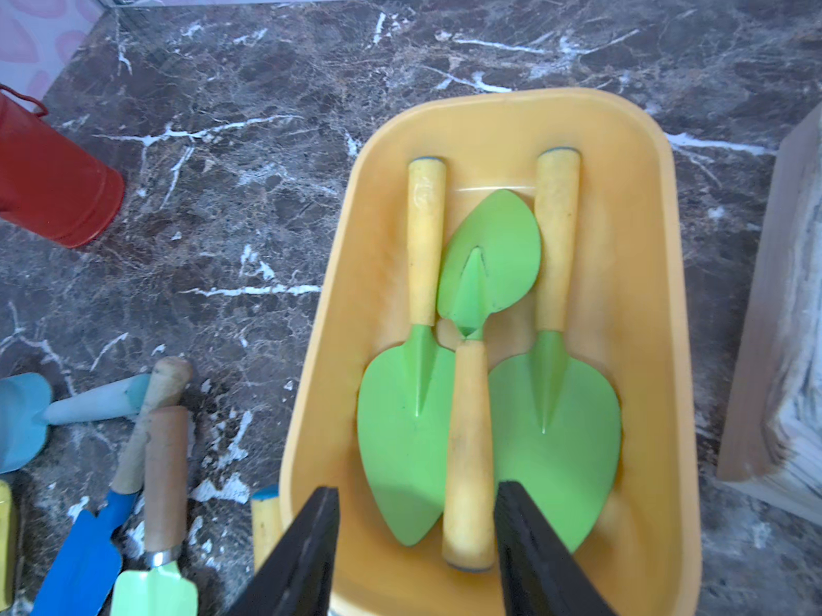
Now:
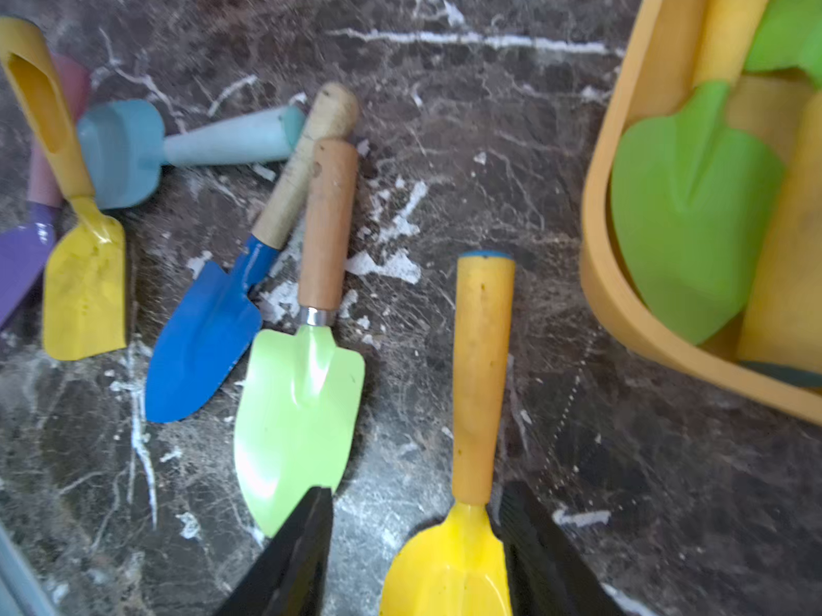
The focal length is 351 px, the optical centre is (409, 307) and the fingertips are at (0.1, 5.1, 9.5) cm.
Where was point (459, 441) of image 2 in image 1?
out of view
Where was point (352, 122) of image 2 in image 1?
[184, 381]
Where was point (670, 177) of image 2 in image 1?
[405, 391]
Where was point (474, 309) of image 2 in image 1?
[260, 544]
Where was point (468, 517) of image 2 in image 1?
out of view
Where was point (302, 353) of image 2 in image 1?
[152, 593]
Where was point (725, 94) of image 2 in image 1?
[426, 331]
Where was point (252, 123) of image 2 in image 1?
[108, 395]
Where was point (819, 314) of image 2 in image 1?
[465, 521]
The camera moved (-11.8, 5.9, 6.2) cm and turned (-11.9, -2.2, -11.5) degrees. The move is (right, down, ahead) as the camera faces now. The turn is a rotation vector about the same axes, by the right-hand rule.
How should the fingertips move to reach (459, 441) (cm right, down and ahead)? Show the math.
Match in image 1: out of view, so can't triangulate
Estimated depth ≈ 15.5 cm
Right of the camera ≈ 2.2 cm
Down from the camera ≈ 5.5 cm
From the fingertips = (right, down, depth) − fingertips = (2.2, 5.5, 15.5) − (0.1, 5.1, 9.5) = (2.1, 0.4, 6.0) cm
Between the fingers? no
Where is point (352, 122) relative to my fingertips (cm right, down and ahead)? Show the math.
Match in image 1: (184, 381)
Lens distortion: small
Corrected for the turn = (184, 381) rotated by (11.9, 2.2, 11.5) degrees = (202, 263)
Parallax in x = 202 − 352 = -150 px
Pixels from centre = 202 − 409 = -207 px
Depth = (focal length × move right − pixels from centre × move ahead) ÷ parallax = (351 × (-11.8) − (-207) × 6.2) ÷ (-150) = (-4141.8 − (-1283.4)) ÷ (-150) = -2858.4 ÷ (-150) = 19.1 cm
Right of the camera ≈ -3.1 cm
Down from the camera ≈ -9.4 cm
From the fingertips = (right, down, depth) − fingertips = (-3.1, -9.4, 19.1) − (0.1, 5.1, 9.5) = (-3.2, -14.5, 9.6) cm
Between the fingers? no
